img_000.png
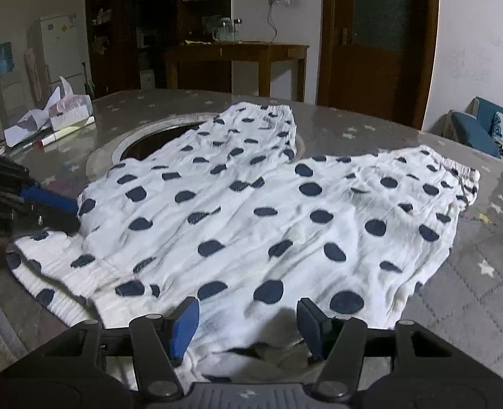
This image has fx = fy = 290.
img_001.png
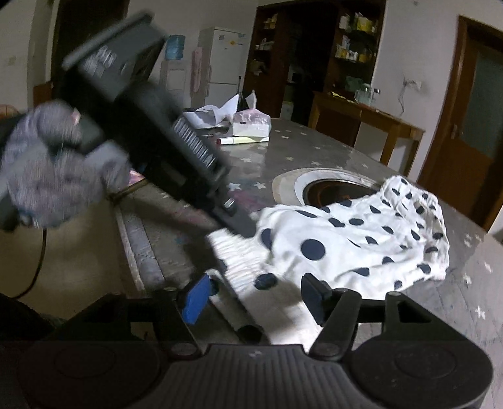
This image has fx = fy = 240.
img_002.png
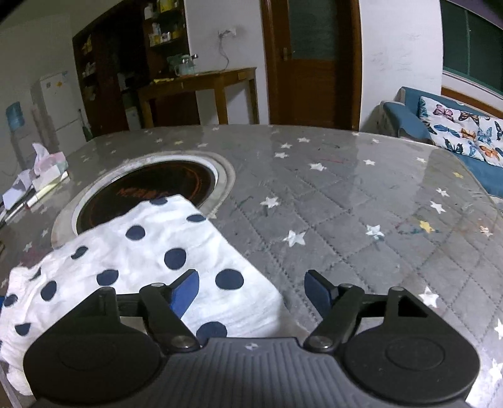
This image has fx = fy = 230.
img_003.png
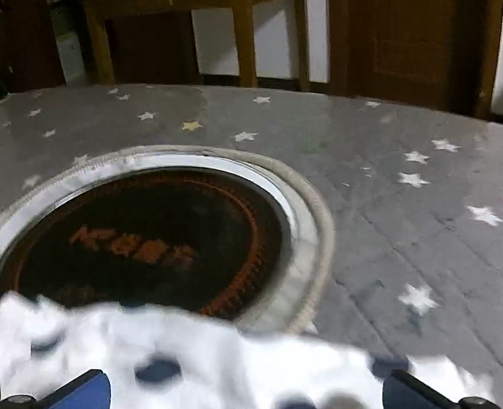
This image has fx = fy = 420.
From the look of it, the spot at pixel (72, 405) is 0.10 m from the camera.
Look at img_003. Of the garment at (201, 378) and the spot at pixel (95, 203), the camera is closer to the garment at (201, 378).
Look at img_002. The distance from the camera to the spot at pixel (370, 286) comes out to 0.17 m.
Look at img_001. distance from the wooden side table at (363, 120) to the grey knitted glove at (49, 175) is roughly 1.77 m
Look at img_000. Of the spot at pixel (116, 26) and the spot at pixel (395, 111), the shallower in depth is the spot at pixel (395, 111).
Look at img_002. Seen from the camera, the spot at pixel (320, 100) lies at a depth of 2.01 m.
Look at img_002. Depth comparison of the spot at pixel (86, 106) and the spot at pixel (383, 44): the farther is the spot at pixel (86, 106).
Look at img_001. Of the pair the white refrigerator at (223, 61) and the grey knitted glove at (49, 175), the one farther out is the white refrigerator.
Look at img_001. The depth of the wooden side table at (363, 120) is 1.51 m.
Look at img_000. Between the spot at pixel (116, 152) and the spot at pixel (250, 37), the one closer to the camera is the spot at pixel (116, 152).
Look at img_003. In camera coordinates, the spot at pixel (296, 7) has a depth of 2.00 m.
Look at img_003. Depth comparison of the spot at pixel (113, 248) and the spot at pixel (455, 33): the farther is the spot at pixel (455, 33).
